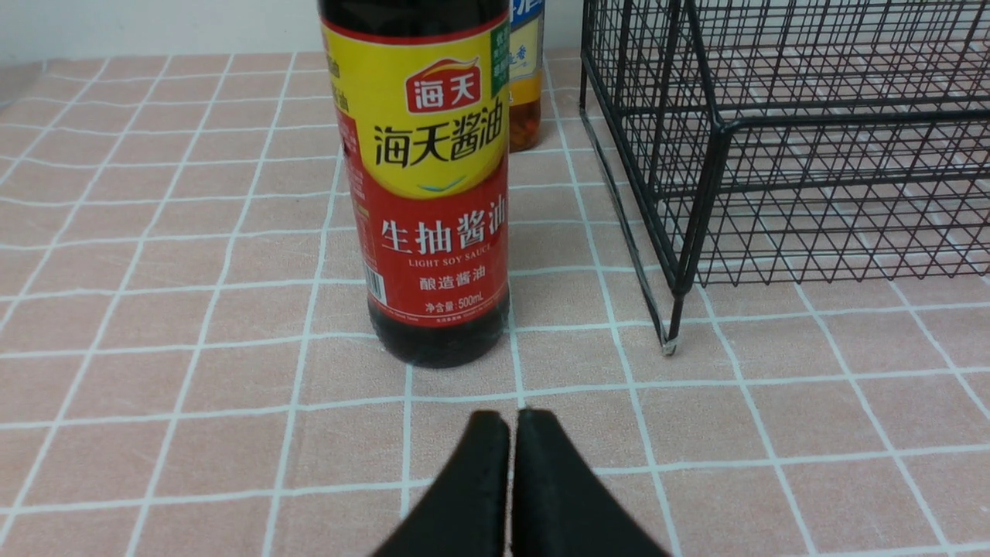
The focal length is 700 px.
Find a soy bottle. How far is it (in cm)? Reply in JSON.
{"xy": [428, 179], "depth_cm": 23.0}
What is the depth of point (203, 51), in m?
0.55
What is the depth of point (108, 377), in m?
0.31
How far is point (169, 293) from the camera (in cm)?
34.8
